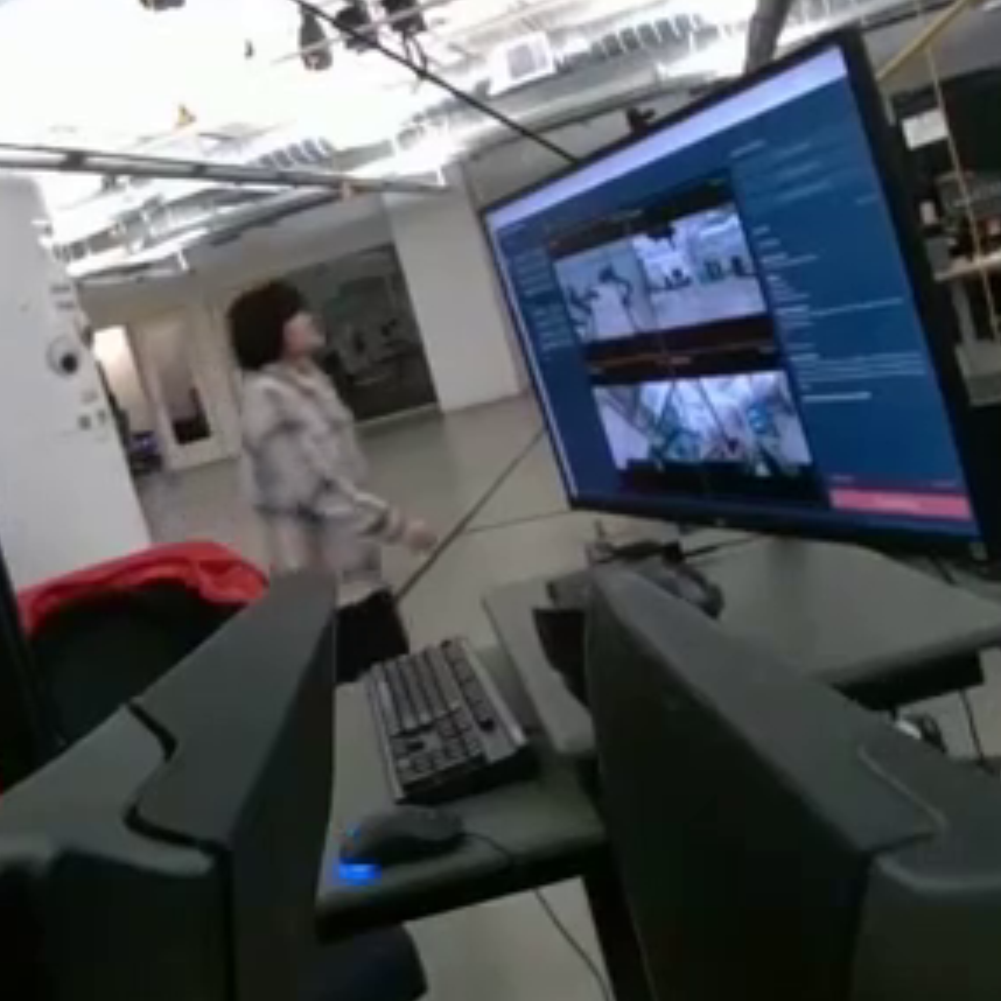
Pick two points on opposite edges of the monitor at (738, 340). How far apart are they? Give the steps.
True size ≈ 41.1 cm
Endpoints: (672, 120), (795, 529)
Size in pixels = sqrt((795 - 672)^2 + (529 - 120)^2) = 427 px
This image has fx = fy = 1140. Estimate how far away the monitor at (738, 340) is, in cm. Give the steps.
Distance from the camera = focal length * true size / size in pixels = 1140 * 41.1 / 427 = 109.7 cm
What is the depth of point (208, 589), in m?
1.851
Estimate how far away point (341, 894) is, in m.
1.065
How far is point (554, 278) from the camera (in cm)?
139.4
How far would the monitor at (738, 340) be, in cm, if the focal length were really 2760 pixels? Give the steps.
Distance from the camera = focal length * true size / size in pixels = 2760 * 41.1 / 427 = 265.7 cm
